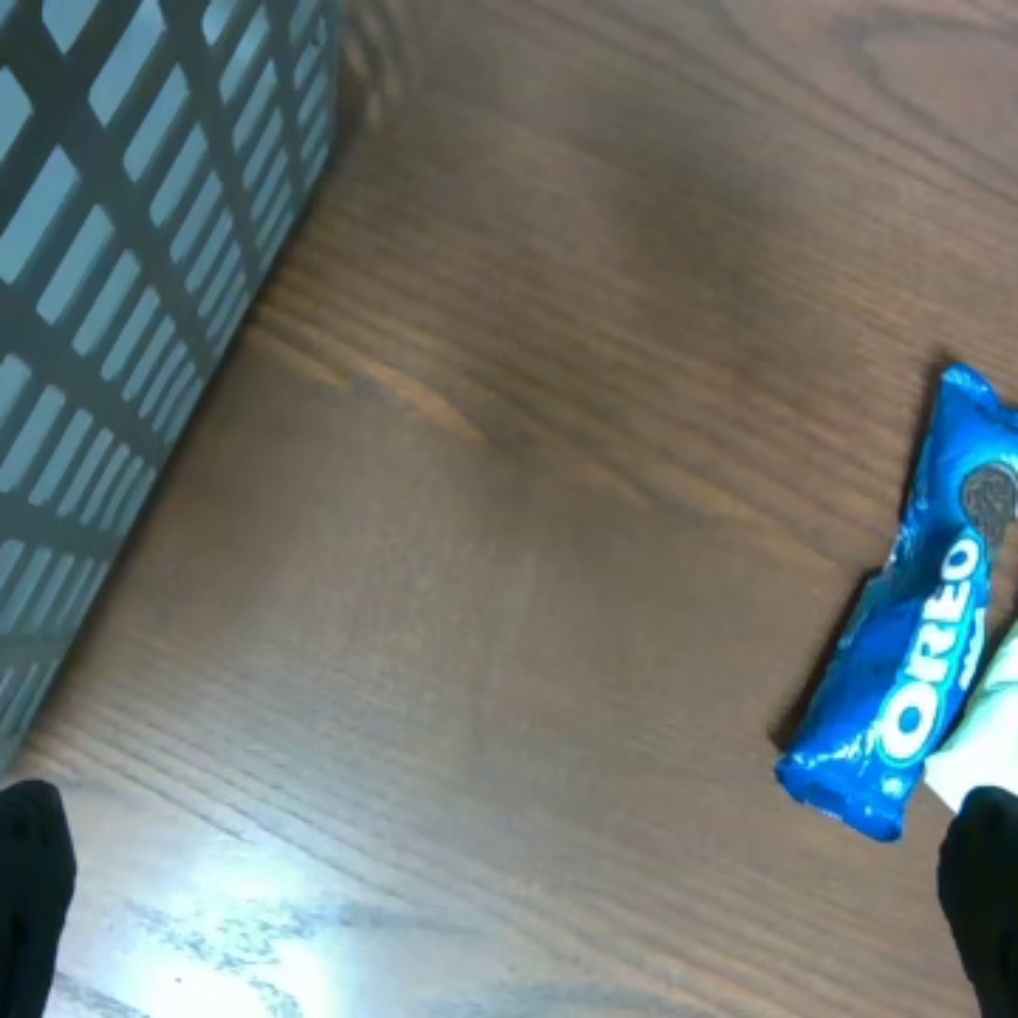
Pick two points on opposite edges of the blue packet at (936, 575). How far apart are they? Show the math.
Actual size ≈ 17.9 cm
Edge pixels: (835, 815), (1008, 409)
Size in the image = √((1008 − 835)² + (815 − 409)²) = 441 px
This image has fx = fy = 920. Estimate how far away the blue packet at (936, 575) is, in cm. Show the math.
Depth = focal length × actual size / size in the image = 920 × 17.9 / 441 = 37.3 cm
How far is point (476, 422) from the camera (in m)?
0.386
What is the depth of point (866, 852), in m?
0.370
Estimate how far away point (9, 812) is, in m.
0.089
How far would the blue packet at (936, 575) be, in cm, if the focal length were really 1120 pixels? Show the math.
Depth = focal length × actual size / size in the image = 1120 × 17.9 / 441 = 45.5 cm
